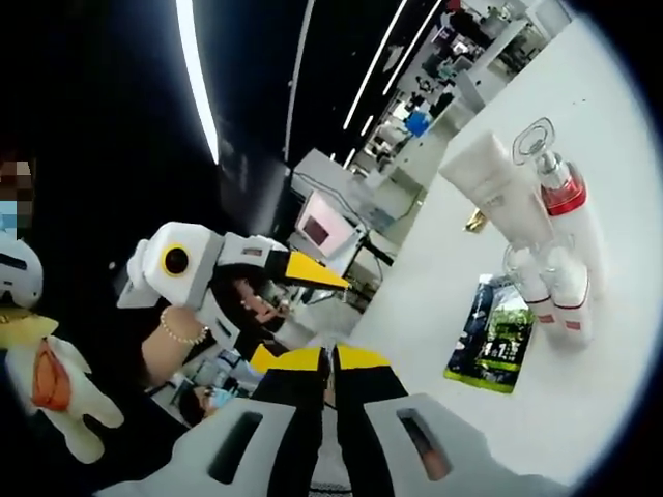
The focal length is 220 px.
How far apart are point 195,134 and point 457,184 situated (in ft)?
8.998

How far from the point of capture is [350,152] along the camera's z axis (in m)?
5.470

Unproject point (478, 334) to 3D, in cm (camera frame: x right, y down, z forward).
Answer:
(19.1, 10.9, 21.7)

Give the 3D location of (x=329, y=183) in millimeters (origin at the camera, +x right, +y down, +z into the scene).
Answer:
(41, -1329, 4282)

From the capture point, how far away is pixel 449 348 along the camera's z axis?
25.5cm

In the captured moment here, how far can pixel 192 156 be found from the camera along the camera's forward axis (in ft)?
7.083

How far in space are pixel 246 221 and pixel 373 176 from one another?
3106 mm

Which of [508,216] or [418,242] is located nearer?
[508,216]

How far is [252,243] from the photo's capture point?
0.618 ft

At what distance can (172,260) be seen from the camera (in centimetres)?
15.0

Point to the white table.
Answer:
(610, 145)

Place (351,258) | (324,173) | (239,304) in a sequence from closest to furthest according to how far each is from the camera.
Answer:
(239,304)
(351,258)
(324,173)

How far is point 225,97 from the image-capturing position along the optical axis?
191.0cm

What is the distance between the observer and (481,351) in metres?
0.195

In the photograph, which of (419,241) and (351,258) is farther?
(351,258)

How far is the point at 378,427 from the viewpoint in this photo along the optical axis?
4.5cm

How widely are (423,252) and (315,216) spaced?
479 millimetres

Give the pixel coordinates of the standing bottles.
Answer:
(553, 264)

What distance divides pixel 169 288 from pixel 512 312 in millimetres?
357
